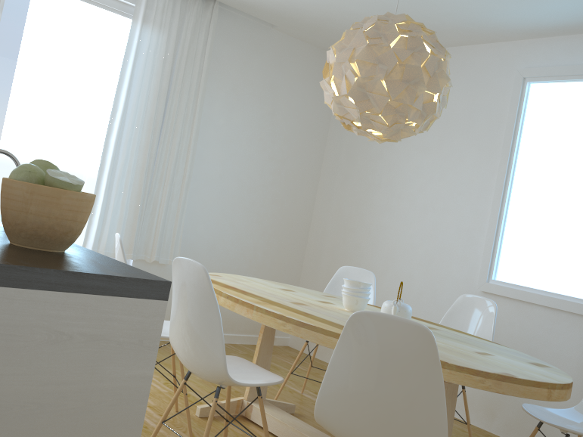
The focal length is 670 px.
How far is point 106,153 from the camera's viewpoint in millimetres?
4800

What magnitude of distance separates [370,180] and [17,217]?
445 centimetres

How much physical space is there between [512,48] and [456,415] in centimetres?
263

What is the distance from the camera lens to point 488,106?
4.90 meters

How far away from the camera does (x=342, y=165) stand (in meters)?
5.96

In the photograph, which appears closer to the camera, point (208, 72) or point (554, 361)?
point (554, 361)

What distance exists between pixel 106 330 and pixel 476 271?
3864 mm

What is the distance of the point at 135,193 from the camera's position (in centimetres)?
490

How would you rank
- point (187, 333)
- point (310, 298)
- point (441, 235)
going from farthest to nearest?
1. point (441, 235)
2. point (310, 298)
3. point (187, 333)

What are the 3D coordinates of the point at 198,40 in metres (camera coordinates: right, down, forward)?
(-0.72, -1.39, 5.15)

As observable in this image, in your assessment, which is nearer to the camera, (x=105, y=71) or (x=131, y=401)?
(x=131, y=401)

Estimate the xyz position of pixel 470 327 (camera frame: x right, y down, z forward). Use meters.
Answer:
(1.04, 0.63, 3.94)

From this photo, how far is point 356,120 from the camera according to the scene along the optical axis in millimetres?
3174

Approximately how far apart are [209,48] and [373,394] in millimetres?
3733

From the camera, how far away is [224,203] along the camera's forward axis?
218 inches

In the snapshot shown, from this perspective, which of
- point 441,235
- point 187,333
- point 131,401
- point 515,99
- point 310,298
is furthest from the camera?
point 441,235

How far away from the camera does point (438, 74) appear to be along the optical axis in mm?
3096

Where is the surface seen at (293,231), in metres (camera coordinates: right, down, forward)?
(0.01, 0.12, 6.05)

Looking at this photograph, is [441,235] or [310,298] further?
[441,235]

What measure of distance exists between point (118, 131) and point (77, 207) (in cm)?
347

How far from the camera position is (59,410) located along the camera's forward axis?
1.25m

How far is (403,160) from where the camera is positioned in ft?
17.8

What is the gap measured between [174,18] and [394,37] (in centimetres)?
246
